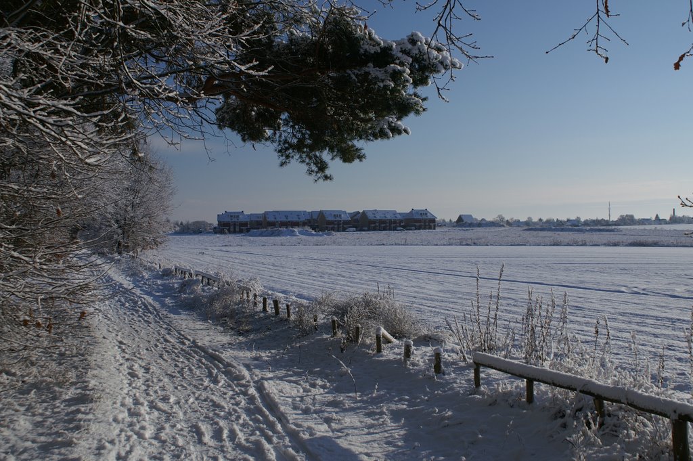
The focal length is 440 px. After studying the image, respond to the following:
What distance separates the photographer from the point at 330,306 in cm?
1061

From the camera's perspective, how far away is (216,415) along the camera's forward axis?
17.9 feet

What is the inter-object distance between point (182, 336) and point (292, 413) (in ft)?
16.6

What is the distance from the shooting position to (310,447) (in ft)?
15.3

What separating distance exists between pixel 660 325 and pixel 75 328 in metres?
13.3

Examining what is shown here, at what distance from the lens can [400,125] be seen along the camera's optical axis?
26.8 feet

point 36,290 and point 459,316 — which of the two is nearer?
point 36,290

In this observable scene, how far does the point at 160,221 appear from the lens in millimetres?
34219

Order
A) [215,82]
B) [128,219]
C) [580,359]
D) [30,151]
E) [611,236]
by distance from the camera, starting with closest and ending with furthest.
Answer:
1. [30,151]
2. [580,359]
3. [215,82]
4. [128,219]
5. [611,236]

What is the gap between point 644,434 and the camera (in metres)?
3.84

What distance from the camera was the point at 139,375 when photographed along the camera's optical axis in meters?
6.93

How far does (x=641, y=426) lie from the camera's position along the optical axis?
393cm

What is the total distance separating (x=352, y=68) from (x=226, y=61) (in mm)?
2973

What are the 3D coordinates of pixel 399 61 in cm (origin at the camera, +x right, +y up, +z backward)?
(88, 280, -734)

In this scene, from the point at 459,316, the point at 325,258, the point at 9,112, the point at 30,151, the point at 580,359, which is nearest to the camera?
the point at 9,112

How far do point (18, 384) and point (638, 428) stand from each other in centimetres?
749

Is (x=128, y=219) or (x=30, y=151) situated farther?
(x=128, y=219)

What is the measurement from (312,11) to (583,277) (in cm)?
2090

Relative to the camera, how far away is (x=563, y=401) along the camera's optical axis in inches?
184

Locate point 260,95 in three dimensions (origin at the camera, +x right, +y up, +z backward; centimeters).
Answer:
(-139, 217, -716)

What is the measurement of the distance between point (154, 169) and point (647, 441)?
661 cm

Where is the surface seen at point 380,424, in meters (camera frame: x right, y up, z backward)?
(0.41, -2.30, -5.27)
